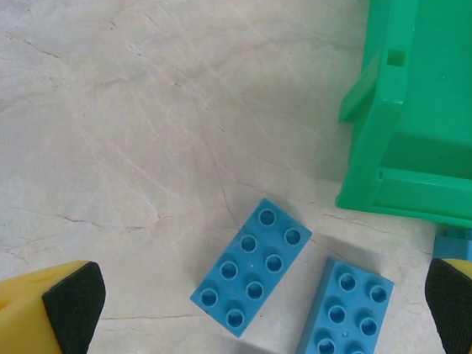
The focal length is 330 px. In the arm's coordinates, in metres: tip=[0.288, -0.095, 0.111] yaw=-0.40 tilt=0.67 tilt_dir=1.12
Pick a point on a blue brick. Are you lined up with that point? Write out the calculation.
Blue brick: at (248, 270)
Going straight down, the gripper lands at: (258, 254)
Error right in the picture ≈ -0.005 m
Error up in the picture ≈ -0.007 m
Picture right, in the arm's axes = (cos(yaw), sin(yaw)) = (cos(-0.40), sin(-0.40)) = (0.921, -0.389)
Picture up, in the arm's axes = (-sin(yaw), cos(yaw)) = (0.389, 0.921)
Move = error right · picture right + error up · picture up = -0.005 · (0.921, -0.389) + (-0.007) · (0.389, 0.921) = (-0.007, -0.005) m
New position = tip + move = (0.288, -0.095) + (-0.007, -0.005) = (0.281, -0.100) m
Distance to move = √((-0.007)² + (-0.005)²) = 0.009 m
Lined up (within 0.02 m)? 0.009 < 0.02, so yes
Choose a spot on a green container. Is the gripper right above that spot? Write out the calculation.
Green container: at (439, 106)
Going straight down, the gripper lands at: (258, 254)
Error right in the picture ≈ 0.111 m
Error up in the picture ≈ 0.084 m
Picture right, in the arm's axes = (cos(yaw), sin(yaw)) = (cos(-0.40), sin(-0.40)) = (0.921, -0.389)
Picture up, in the arm's axes = (-sin(yaw), cos(yaw)) = (0.389, 0.921)
Move = error right · picture right + error up · picture up = 0.111 · (0.921, -0.389) + 0.084 · (0.389, 0.921) = (0.135, 0.034) m
New position = tip + move = (0.288, -0.095) + (0.135, 0.034) = (0.423, -0.061) m
Distance to move = √(0.135² + 0.034²) = 0.139 m
Lined up (within 0.02 m)? 0.139 ≥ 0.02, so no
